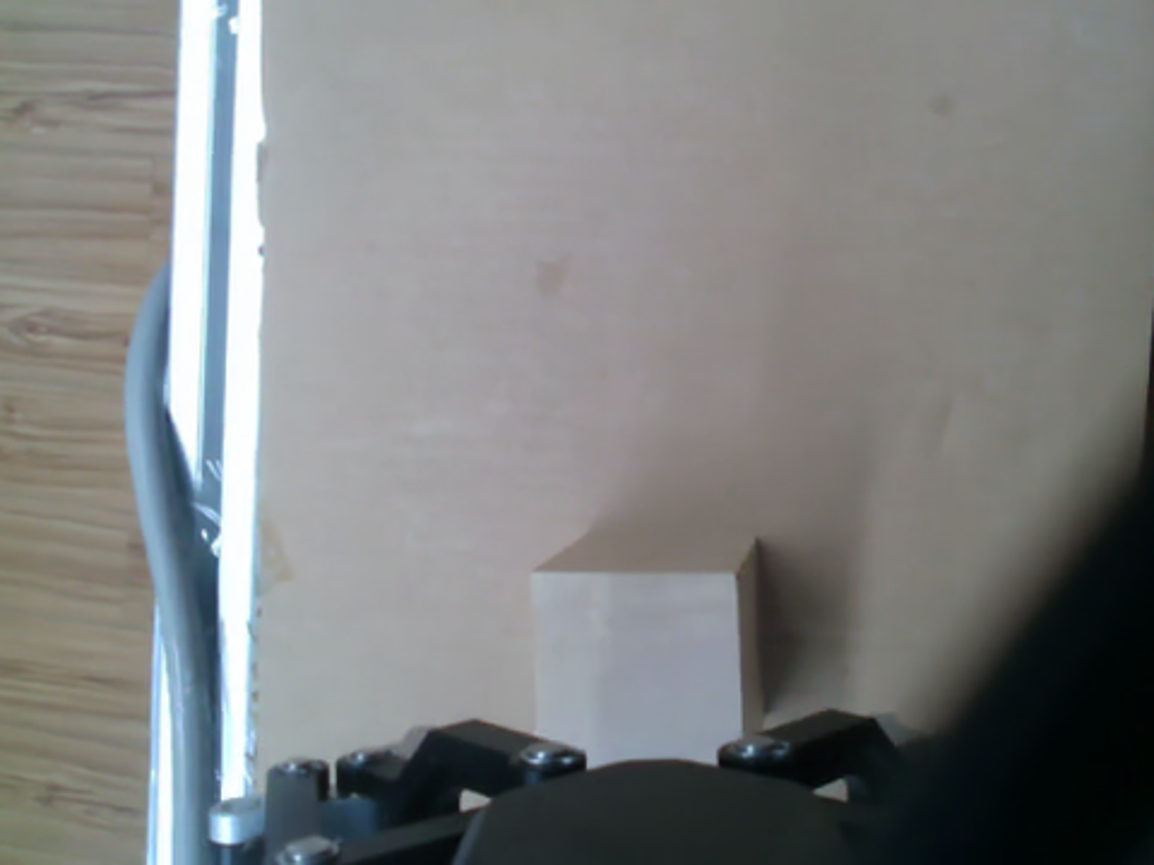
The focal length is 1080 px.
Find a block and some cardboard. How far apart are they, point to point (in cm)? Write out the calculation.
Block: pixel (645, 592), depth ≈ 29.2 cm
Cardboard: pixel (715, 251), depth ≈ 34.7 cm
Offset in the image plane ≈ 10.3 cm
Depth offset = 34.7 - 29.2 = 5.5 cm
Distance = √(offset in the image plane² + depth offset²) = √(10.3² + 5.5²) = 11.7 cm
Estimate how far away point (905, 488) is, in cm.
34.2
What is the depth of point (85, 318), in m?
1.407
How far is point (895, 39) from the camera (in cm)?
33.5
